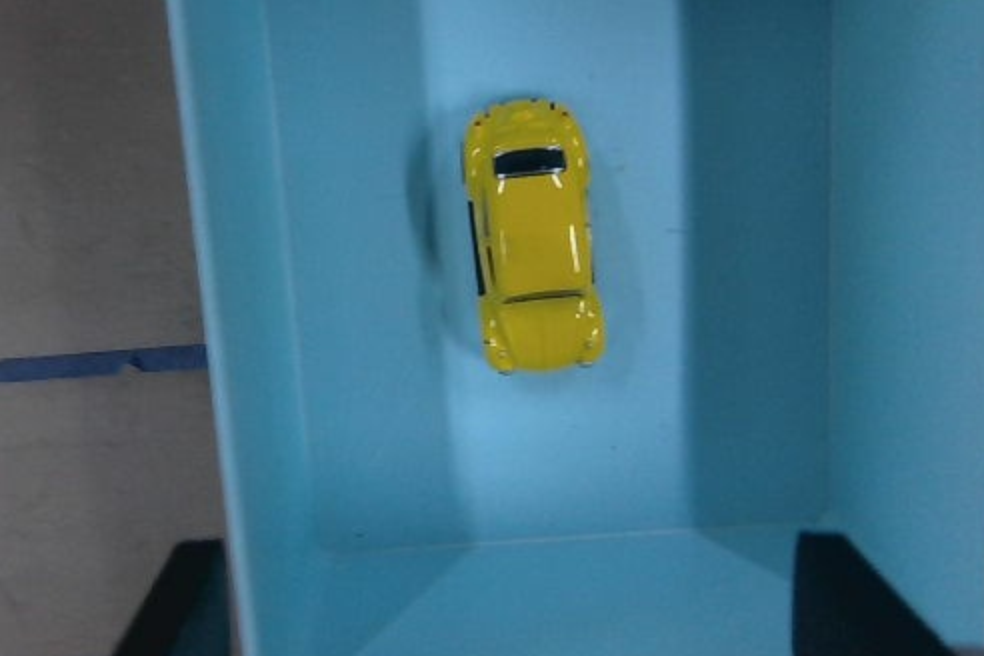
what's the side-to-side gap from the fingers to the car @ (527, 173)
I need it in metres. 0.020 metres to the right
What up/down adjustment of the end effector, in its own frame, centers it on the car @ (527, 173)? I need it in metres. 0.060 metres up
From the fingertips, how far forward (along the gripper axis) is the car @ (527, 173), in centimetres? 17.6 centimetres
